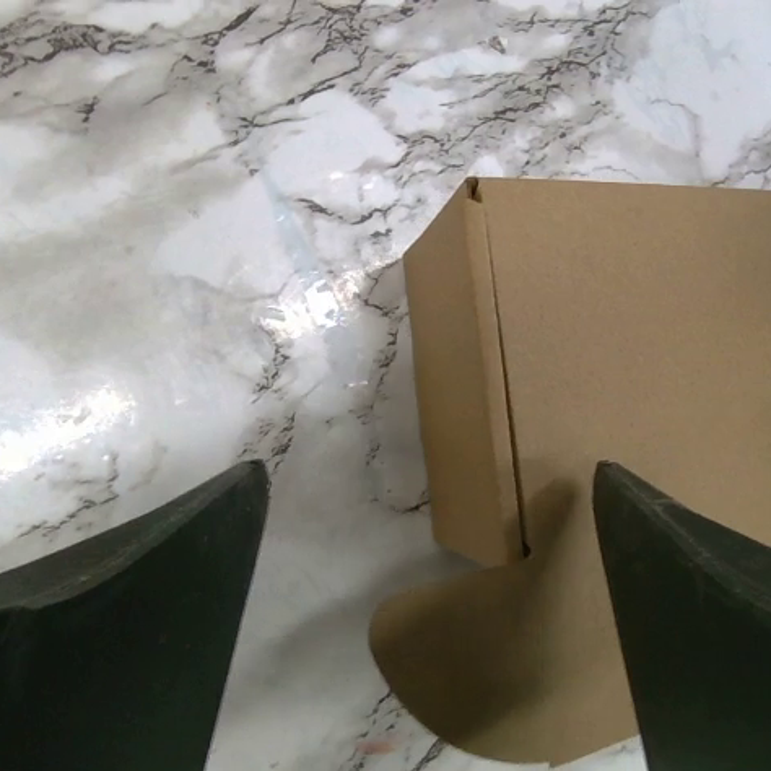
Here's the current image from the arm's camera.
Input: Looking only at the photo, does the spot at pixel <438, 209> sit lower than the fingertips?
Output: no
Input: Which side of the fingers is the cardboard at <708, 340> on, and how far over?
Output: right by 0.078m
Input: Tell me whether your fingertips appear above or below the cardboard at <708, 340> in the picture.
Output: below
